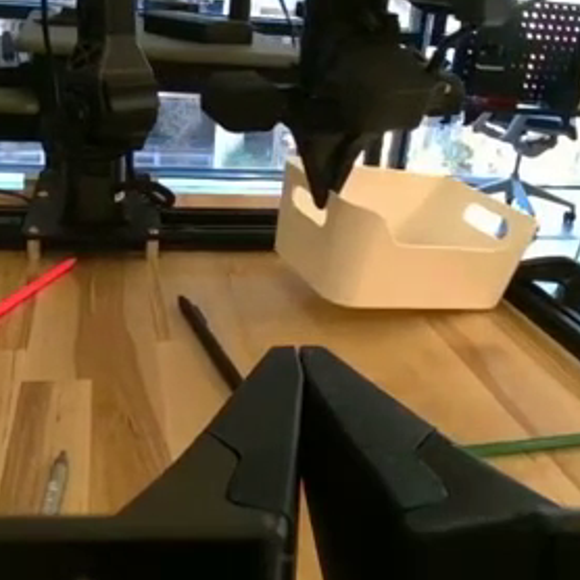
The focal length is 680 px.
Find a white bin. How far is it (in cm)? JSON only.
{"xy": [416, 211], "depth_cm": 67.7}
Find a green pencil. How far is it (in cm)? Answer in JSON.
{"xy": [558, 443], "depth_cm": 40.6}
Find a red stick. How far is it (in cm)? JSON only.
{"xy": [63, 268], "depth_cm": 57.6}
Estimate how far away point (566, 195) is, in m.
3.610
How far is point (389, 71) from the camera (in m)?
0.461
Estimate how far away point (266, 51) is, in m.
1.050
